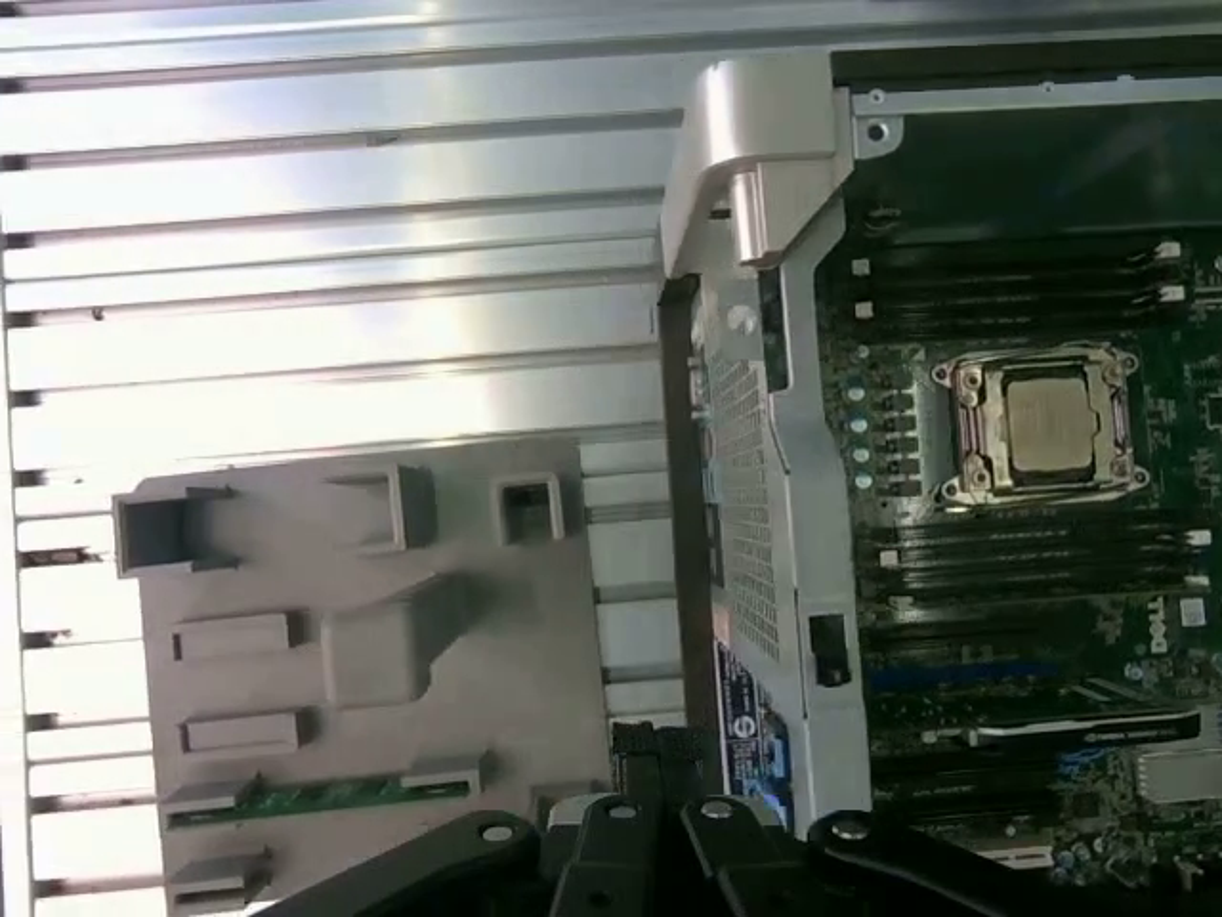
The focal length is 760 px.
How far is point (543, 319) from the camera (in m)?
0.377
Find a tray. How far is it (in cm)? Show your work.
Pixel: (518, 631)
Opposite edges: (149, 699), (598, 641)
Span in pixels = √((598 - 149)² + (699 - 641)²) = 453 px
Physical span ≈ 21.6 cm
Depth = focal length × physical span / span in pixels = 760 × 21.6 / 453 = 36.2 cm
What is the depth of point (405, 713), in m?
0.361
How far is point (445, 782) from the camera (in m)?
0.341
